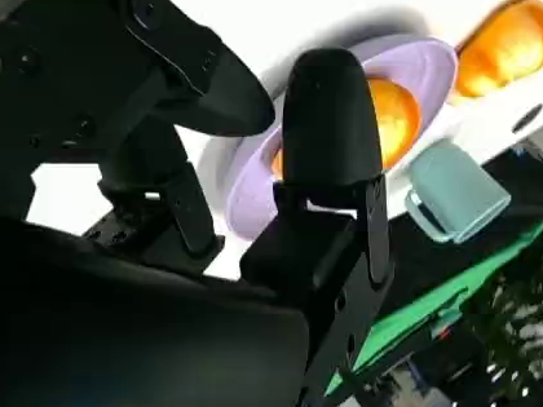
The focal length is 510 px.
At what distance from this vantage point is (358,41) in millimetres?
311

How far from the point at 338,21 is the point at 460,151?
31.5cm

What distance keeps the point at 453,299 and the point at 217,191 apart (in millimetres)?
1055

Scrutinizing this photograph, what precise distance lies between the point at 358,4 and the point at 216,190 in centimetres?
14.7

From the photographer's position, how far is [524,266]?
403.1 centimetres

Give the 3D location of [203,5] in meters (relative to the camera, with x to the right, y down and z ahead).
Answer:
(-0.029, -0.087, 0.223)

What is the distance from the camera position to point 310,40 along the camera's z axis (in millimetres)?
284

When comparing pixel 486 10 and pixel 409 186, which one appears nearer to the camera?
pixel 486 10

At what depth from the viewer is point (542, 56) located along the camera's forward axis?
0.38 meters

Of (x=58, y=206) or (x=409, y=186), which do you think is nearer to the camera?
(x=58, y=206)

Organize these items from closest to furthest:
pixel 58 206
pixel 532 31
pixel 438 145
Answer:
pixel 58 206, pixel 532 31, pixel 438 145

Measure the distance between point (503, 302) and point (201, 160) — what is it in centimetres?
421.6

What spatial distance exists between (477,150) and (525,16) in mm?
331

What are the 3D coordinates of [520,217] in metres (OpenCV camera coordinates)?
(0.564, 0.033, 1.101)

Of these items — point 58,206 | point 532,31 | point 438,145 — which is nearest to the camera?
point 58,206

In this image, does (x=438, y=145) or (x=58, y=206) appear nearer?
(x=58, y=206)

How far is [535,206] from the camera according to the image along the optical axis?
1116mm

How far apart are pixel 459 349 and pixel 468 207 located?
3260 millimetres

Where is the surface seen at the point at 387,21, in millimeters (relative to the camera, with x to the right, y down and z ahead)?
(72, -114, 309)

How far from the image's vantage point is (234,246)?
441 millimetres

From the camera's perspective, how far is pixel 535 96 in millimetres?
633

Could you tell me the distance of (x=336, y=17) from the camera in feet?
0.92

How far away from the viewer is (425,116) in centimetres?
40.0
